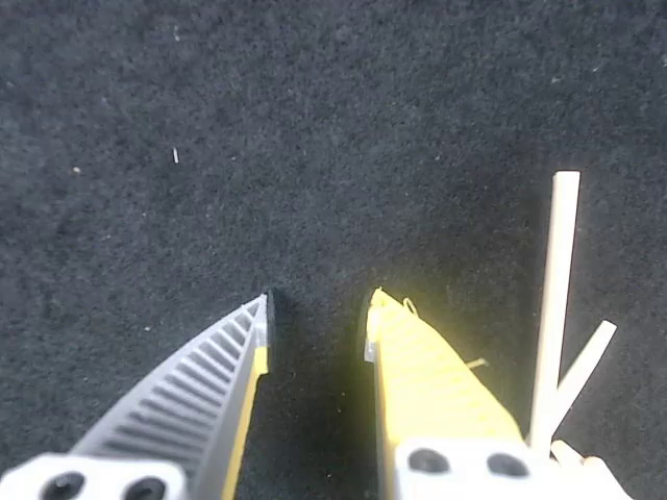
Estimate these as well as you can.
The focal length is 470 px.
Q1. Let me know the depth of pixel (170, 294).
1) 13.4 cm
2) 21.2 cm
A1. 1

Q2. Is pixel (219, 386) or is pixel (239, 77) the farther one from the camera?
1) pixel (219, 386)
2) pixel (239, 77)
A2. 2

Q3. distance from camera to pixel (366, 136)?
1) 5.1 cm
2) 8.3 cm
3) 3.1 cm
4) 13.4 cm
A3. 4

Q4. Find the distance between pixel (38, 149) and the camera.
1) 12.5 cm
2) 26.4 cm
A4. 1

